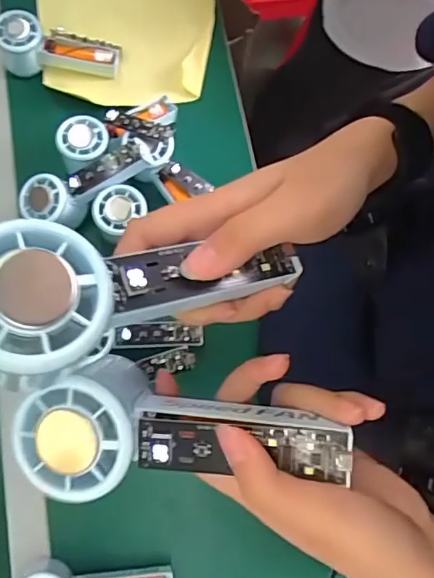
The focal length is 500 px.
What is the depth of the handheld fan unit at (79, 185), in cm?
56.6
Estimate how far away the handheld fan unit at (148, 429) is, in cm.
24.1
